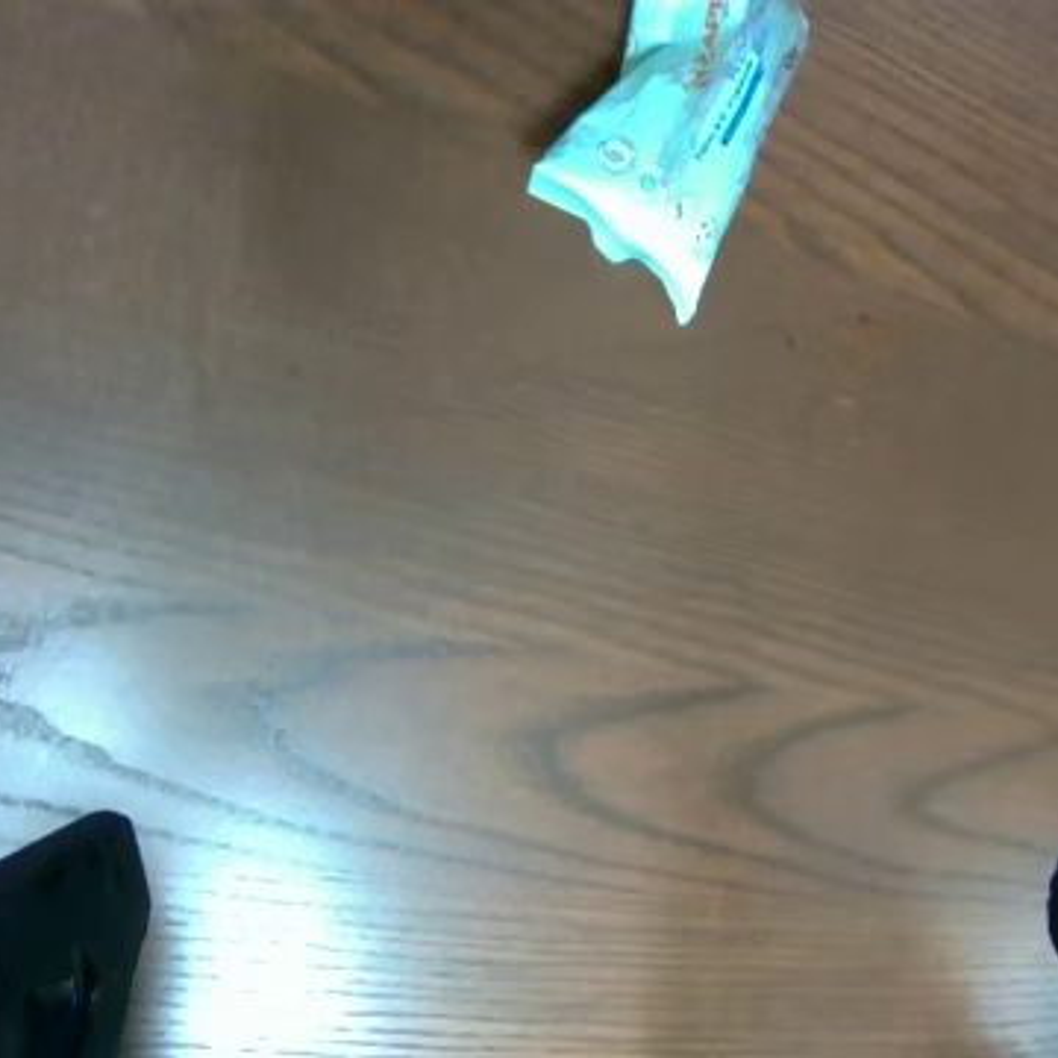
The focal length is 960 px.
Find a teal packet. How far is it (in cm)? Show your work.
Location: (642, 171)
Opposite edges: (600, 103), (751, 167)
Size in the image = √((751 - 600)² + (167 - 103)²) = 164 px
Actual size ≈ 6.0 cm
Depth = focal length · actual size / size in the image = 960 · 6.0 / 164 = 35.1 cm
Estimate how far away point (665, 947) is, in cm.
41.9
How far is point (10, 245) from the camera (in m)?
0.299
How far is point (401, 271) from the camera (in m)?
0.342
